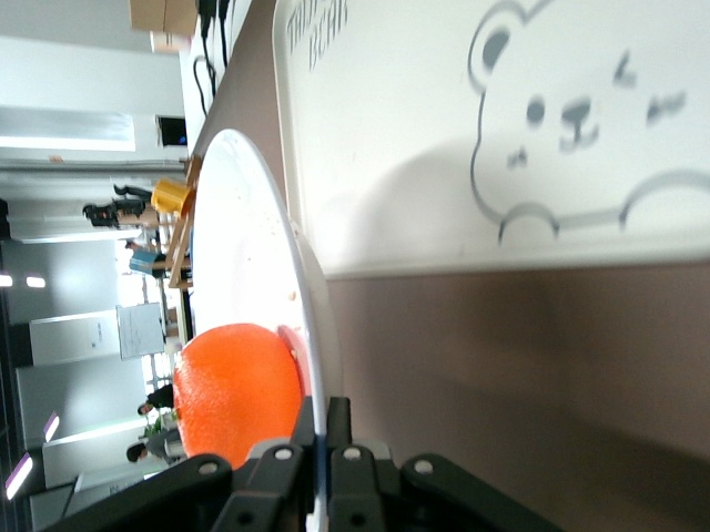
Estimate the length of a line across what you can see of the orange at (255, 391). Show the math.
Physical size ≈ 6.0 cm
Edge pixels: (174, 409), (302, 381)
Apparent size = √((302 − 174)² + (409 − 381)²) = 131 px
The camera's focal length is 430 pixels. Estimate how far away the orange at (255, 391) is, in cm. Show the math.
Depth = focal length × physical size ÷ apparent size = 430 × 6.0 ÷ 131 = 19.7 cm
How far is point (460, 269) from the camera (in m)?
0.219
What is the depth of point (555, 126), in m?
0.162
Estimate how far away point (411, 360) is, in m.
0.269
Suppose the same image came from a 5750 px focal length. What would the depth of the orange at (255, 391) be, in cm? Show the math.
Depth = focal length × physical size ÷ apparent size = 5750 × 6.0 ÷ 131 = 263.4 cm
